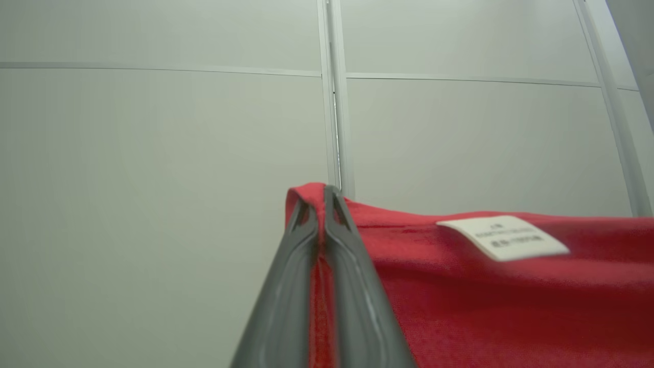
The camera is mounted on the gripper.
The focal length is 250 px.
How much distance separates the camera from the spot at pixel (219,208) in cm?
Around 63.5 cm.
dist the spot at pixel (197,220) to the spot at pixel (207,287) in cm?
Somewhere around 16.4 cm.
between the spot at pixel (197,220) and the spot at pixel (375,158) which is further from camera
The spot at pixel (375,158) is the farther one.
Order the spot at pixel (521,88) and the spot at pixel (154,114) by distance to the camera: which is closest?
Pretty sure it's the spot at pixel (154,114).
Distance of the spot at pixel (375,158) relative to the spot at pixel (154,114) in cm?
~61.6 cm
